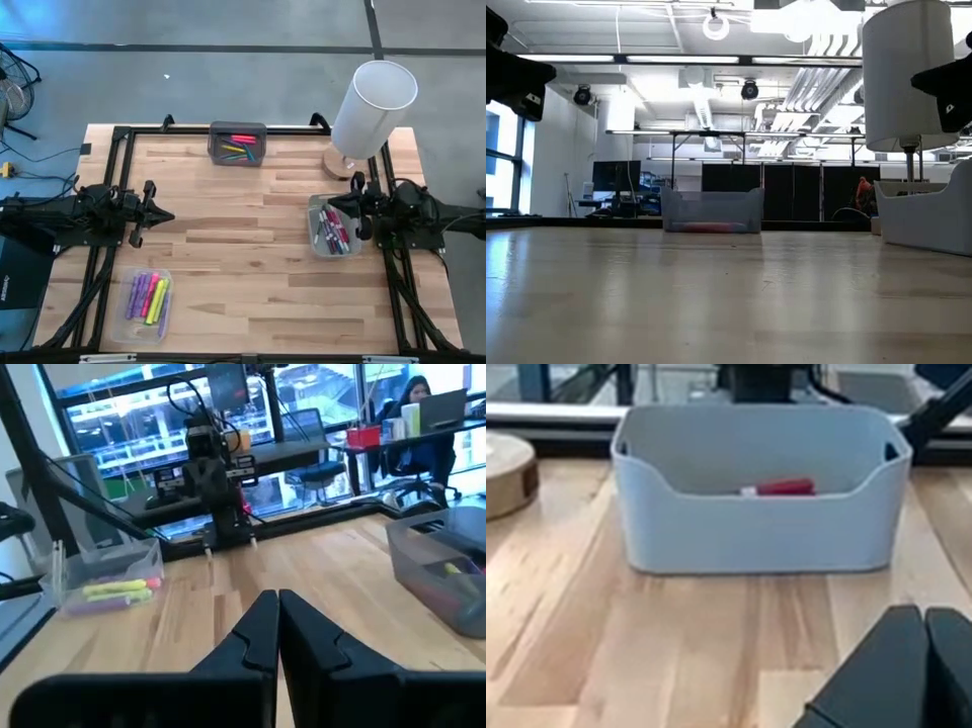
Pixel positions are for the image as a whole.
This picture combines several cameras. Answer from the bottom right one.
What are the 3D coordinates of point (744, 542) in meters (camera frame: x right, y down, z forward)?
(0.012, -0.003, 0.532)

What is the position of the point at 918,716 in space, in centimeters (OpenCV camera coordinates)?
(1.8, 1.6, 7.3)

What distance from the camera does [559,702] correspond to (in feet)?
1.374

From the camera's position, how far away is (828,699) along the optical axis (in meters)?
0.076

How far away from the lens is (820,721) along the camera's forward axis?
73 mm

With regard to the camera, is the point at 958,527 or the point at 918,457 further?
the point at 918,457

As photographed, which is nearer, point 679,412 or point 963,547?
point 963,547

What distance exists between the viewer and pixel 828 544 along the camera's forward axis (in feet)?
1.743

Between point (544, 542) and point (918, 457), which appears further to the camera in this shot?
point (918, 457)

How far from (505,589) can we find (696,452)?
0.192m

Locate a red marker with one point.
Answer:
[776, 487]

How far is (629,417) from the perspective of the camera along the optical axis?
2.048ft

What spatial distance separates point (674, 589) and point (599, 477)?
8.69 inches

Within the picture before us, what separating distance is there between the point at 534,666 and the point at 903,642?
14.94 inches

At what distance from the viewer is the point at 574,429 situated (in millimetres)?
801

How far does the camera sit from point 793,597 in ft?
1.686

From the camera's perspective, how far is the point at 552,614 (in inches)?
19.59

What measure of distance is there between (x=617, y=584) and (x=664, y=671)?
0.351 ft
